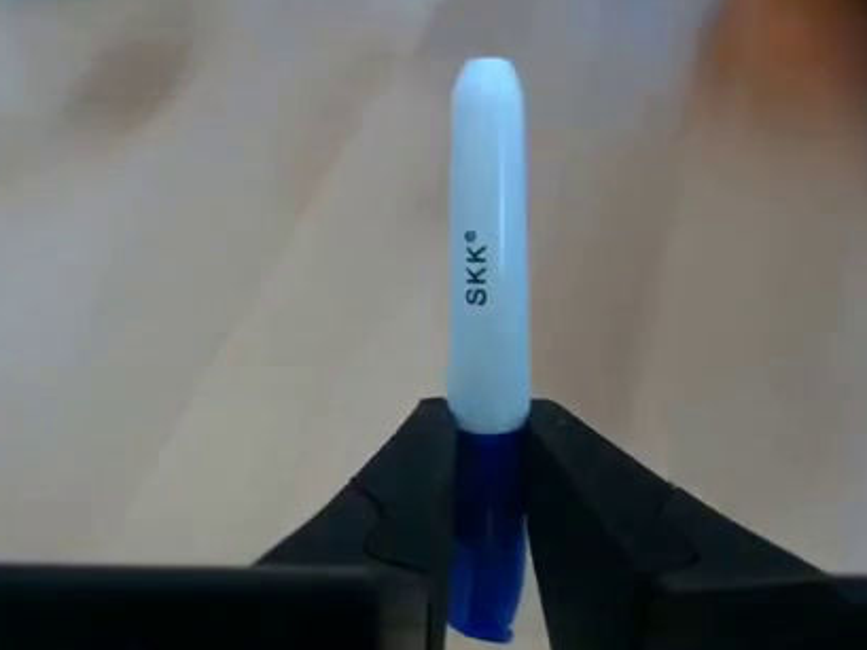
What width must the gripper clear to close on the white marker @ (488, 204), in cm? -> Probably around 1.1 cm.
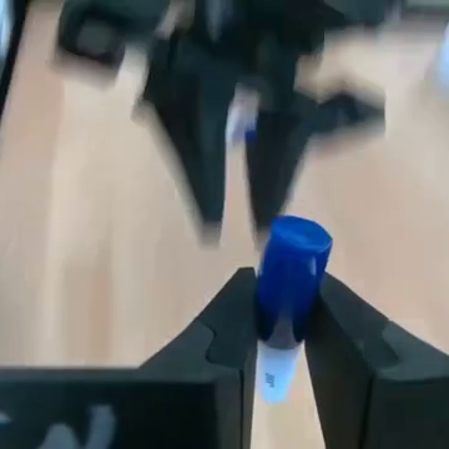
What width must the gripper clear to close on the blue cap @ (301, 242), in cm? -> Probably around 1.3 cm.
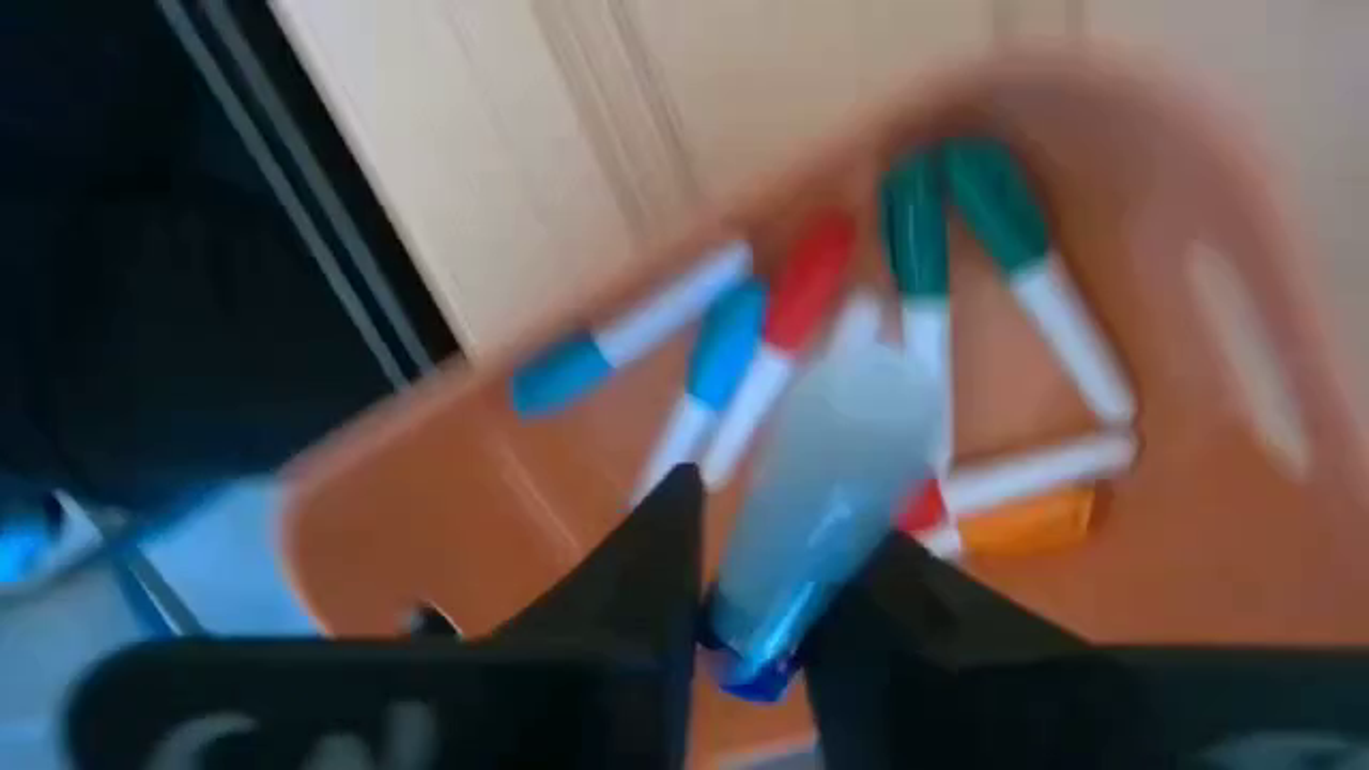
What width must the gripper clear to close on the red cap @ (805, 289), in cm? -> Probably around 1.6 cm.
